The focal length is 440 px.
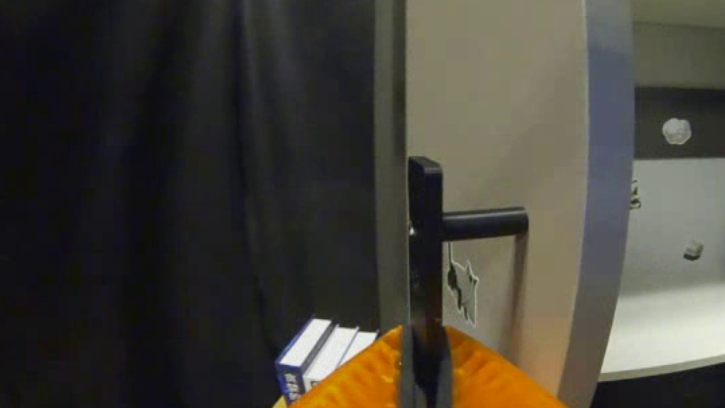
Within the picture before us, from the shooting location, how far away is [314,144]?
0.923 meters

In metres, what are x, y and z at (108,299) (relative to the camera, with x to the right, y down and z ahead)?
(-0.516, 0.236, 0.746)

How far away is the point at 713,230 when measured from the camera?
40.8 centimetres

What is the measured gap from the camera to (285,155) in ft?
3.119

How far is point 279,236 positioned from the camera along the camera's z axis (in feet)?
3.308

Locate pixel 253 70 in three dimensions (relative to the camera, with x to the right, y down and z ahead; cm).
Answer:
(-25.9, -33.6, 92.4)

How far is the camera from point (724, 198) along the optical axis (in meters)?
0.394

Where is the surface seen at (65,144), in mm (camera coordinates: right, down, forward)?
(-550, -94, 647)

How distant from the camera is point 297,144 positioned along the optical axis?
3.068ft

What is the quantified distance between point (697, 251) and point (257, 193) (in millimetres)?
884

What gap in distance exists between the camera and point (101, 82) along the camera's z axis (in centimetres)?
69.9

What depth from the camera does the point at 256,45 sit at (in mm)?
907

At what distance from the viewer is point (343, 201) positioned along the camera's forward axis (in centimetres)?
93.5
